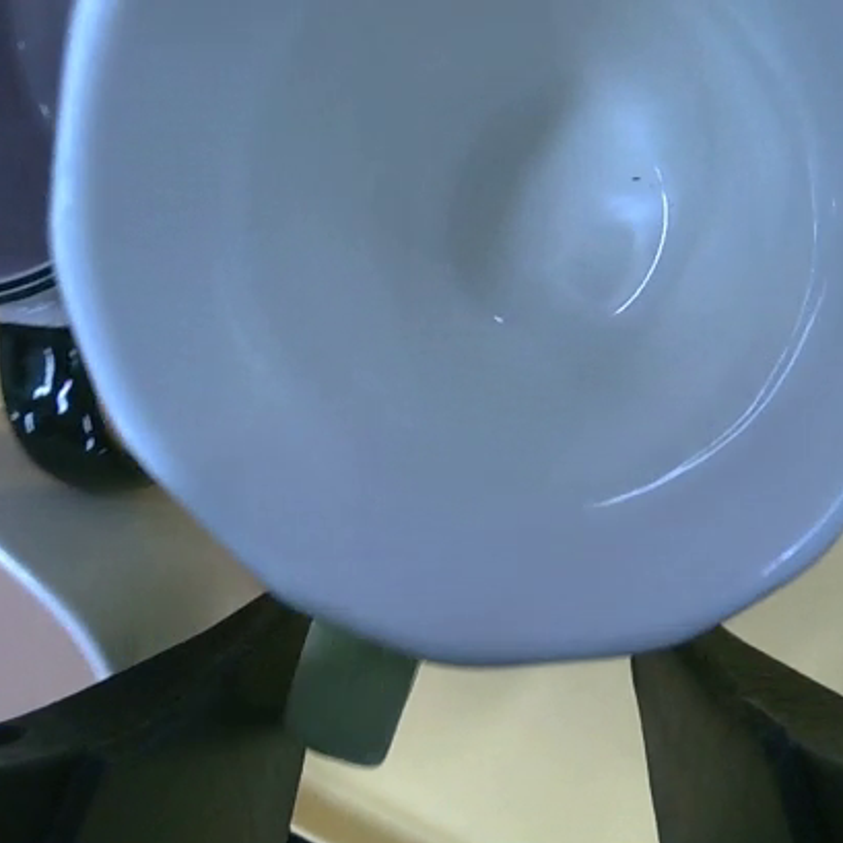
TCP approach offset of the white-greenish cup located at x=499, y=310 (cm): 6.0
